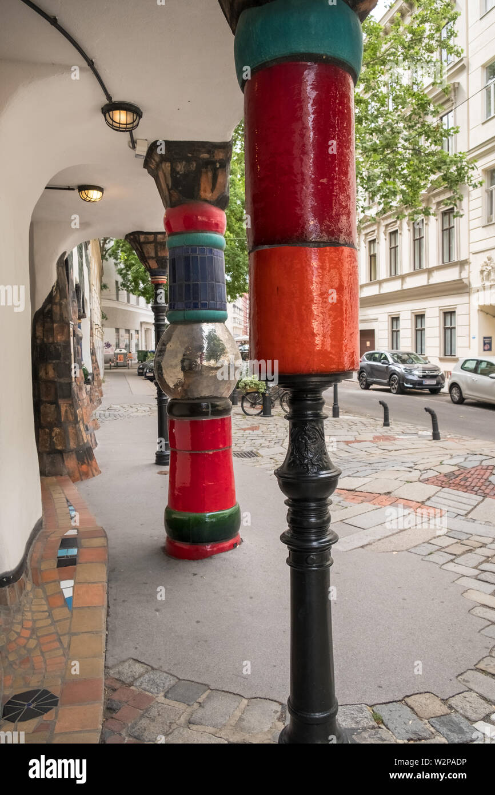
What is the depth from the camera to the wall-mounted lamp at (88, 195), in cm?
612.9
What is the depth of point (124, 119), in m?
4.004
